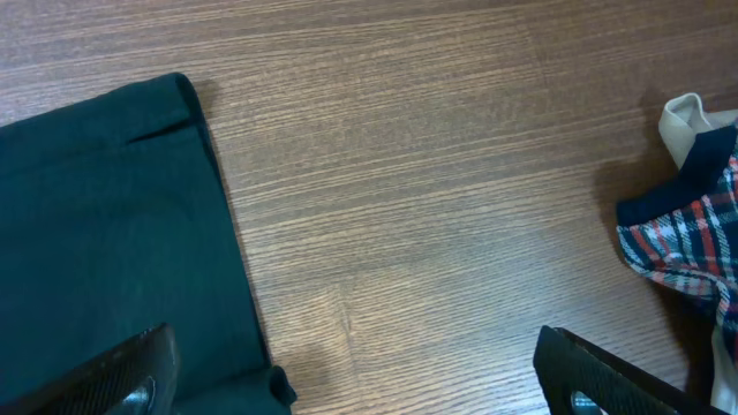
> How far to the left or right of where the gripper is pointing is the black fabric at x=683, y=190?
The left/right displacement of the black fabric at x=683, y=190 relative to the tool tip is 7.4 inches to the right.
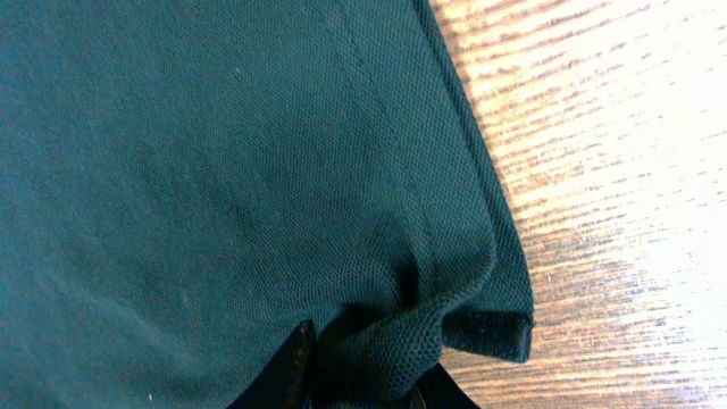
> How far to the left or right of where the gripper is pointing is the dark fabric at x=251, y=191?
The left/right displacement of the dark fabric at x=251, y=191 relative to the tool tip is 1.2 inches to the left.
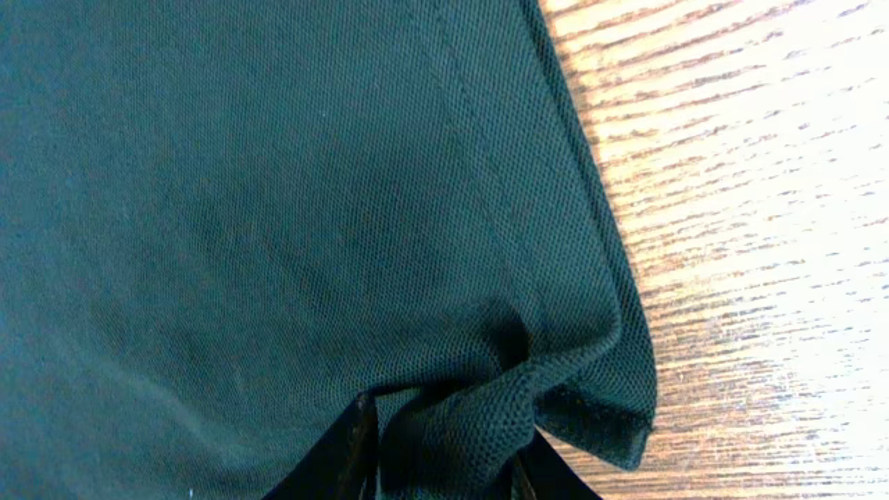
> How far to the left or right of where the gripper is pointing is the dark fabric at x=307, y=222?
The left/right displacement of the dark fabric at x=307, y=222 relative to the tool tip is 1.2 inches to the left.
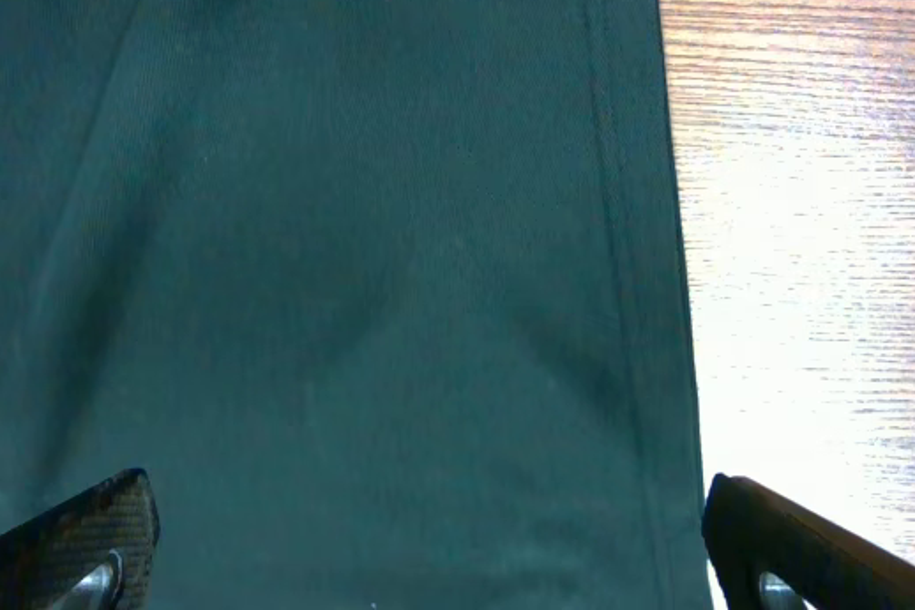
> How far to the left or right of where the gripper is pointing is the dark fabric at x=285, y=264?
The left/right displacement of the dark fabric at x=285, y=264 relative to the tool tip is 2.1 inches to the left.
